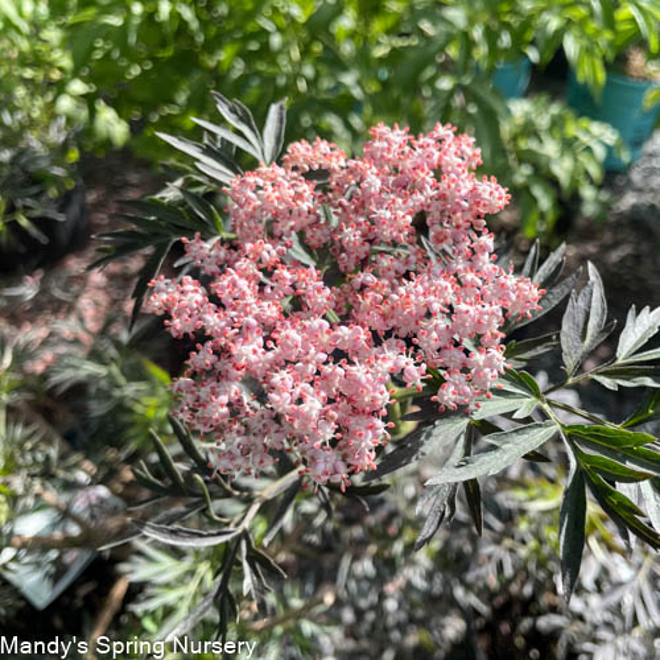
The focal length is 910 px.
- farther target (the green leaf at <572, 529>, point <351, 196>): point <351, 196>
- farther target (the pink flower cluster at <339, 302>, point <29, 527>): point <29, 527>
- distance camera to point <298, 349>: 29.1 cm
